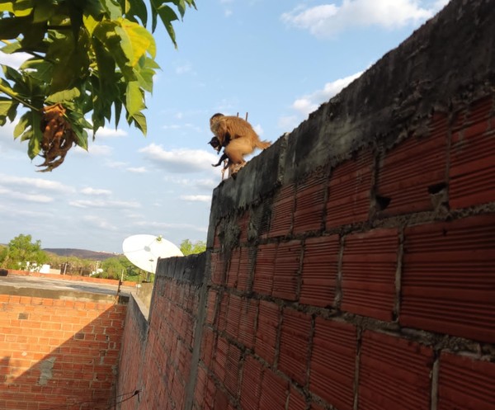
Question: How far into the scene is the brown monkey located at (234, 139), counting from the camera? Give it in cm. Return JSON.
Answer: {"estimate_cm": 361.6}

